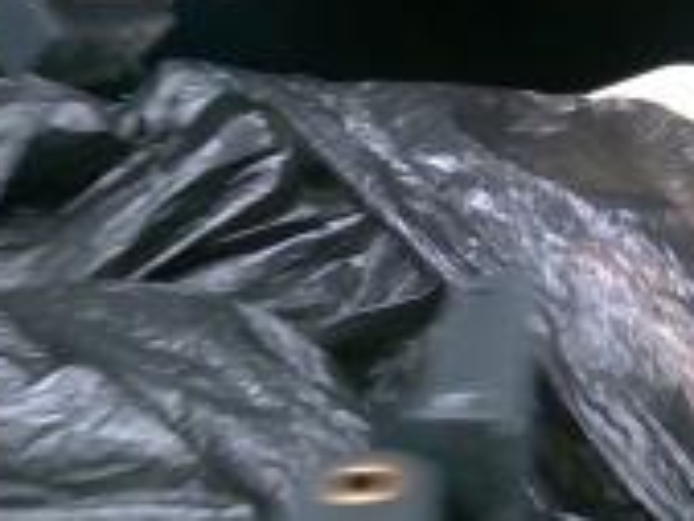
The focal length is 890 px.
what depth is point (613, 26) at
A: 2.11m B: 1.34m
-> B: 1.34m
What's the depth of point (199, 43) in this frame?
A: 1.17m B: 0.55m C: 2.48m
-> A: 1.17m
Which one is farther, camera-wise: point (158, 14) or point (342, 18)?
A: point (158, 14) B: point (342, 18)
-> B: point (342, 18)
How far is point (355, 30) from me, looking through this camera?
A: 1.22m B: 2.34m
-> A: 1.22m
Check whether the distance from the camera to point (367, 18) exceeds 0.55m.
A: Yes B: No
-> A: Yes
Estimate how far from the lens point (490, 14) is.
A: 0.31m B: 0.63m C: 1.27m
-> C: 1.27m
